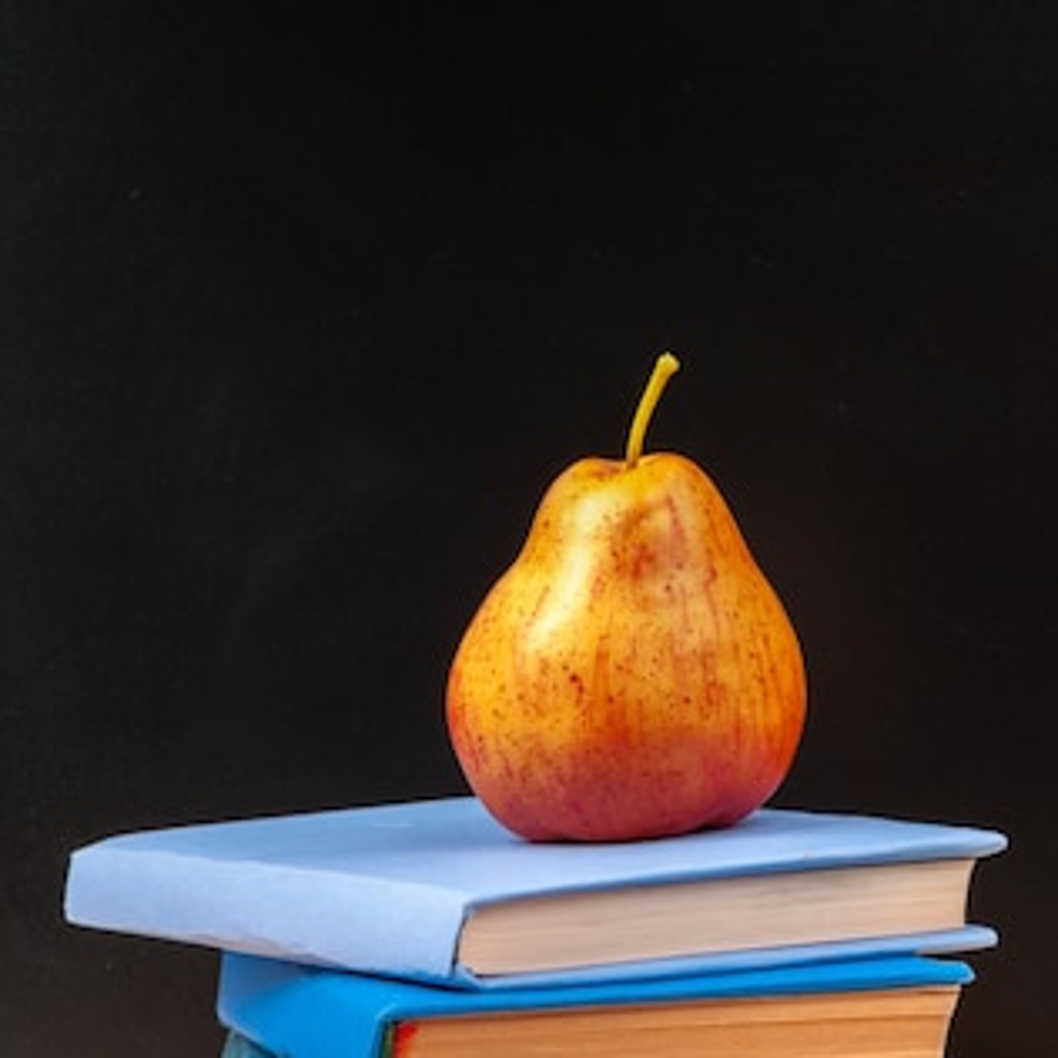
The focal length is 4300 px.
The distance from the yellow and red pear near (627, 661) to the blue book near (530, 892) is 0.1 meters.
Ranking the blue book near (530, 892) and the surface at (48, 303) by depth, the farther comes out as the surface at (48, 303).
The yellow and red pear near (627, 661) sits 1.1 meters from the camera.
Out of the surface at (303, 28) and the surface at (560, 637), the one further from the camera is the surface at (303, 28).
